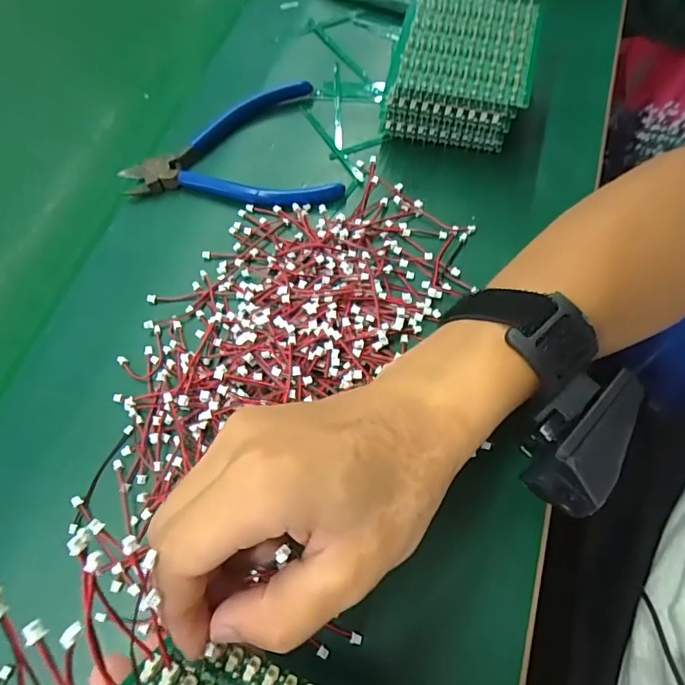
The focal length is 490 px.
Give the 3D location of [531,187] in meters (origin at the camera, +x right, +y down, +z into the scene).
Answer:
(0.126, -0.103, 0.327)

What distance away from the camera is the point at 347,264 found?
0.294 metres

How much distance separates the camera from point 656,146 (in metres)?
0.642

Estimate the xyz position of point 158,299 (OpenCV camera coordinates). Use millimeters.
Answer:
(-112, -26, 298)

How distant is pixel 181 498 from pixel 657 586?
331 millimetres

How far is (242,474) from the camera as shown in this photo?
147 mm

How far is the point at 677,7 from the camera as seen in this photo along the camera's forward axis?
2.620 ft

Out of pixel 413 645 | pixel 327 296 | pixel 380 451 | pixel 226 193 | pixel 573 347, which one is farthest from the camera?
pixel 226 193

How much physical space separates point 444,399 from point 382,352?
94 millimetres

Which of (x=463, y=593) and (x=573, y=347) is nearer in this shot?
(x=573, y=347)

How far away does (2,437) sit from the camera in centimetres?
29.5

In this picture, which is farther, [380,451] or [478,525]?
[478,525]

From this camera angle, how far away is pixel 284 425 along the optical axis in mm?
162

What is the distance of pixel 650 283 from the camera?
0.786 feet

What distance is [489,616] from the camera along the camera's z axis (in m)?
0.230

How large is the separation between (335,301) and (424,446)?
4.97 inches

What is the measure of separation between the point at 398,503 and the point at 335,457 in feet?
0.096

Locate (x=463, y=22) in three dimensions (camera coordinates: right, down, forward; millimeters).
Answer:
(78, -207, 317)

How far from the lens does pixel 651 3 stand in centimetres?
79.7

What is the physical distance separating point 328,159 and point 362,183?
0.034m

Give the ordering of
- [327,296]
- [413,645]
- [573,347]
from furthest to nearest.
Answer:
[327,296] → [413,645] → [573,347]

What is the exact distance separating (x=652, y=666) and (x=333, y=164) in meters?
0.387

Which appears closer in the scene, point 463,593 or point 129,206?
point 463,593
